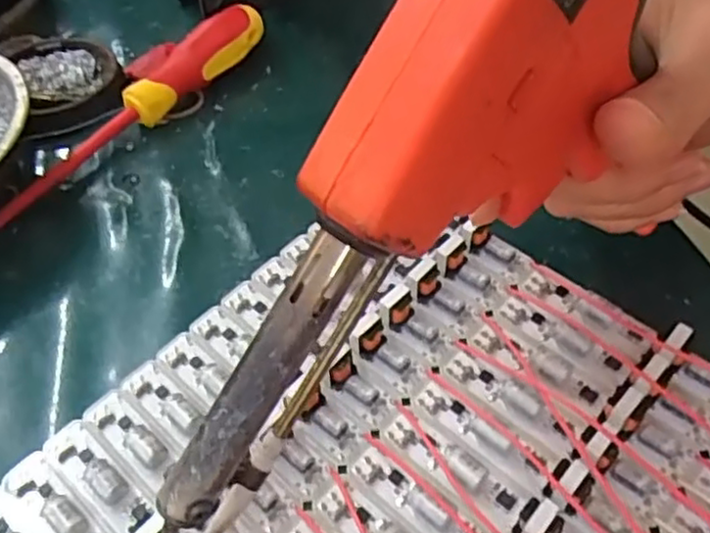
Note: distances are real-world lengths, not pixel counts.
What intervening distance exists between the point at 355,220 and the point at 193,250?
5.74 inches

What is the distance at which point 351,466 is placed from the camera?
8.48 inches

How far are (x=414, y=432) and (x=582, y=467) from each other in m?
0.049

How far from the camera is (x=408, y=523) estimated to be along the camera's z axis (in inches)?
8.05

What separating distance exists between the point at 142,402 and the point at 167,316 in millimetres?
35

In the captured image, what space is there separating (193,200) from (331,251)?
0.505 feet

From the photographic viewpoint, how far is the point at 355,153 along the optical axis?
14.4 cm

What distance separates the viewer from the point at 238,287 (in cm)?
25.7

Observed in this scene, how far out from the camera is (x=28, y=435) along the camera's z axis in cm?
22.3

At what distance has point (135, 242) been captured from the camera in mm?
276

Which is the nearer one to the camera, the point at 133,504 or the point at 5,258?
the point at 133,504

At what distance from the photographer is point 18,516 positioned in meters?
0.206

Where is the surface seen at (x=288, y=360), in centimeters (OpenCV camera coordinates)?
(-1.5, 2.1, 15.9)

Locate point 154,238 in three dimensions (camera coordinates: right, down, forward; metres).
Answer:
(-0.081, -0.011, 0.278)

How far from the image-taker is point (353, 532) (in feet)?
0.667

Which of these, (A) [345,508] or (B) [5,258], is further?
(B) [5,258]

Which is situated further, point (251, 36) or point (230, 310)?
point (251, 36)

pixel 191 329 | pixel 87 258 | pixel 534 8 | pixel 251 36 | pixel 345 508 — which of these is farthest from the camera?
pixel 251 36

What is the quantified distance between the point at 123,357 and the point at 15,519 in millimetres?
61

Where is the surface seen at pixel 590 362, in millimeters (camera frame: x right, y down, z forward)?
(75, 31, 233)

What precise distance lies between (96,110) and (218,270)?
0.389 ft

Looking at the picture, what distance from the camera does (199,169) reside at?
0.301m

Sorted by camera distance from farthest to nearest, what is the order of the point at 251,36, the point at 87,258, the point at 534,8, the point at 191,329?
the point at 251,36 → the point at 87,258 → the point at 191,329 → the point at 534,8
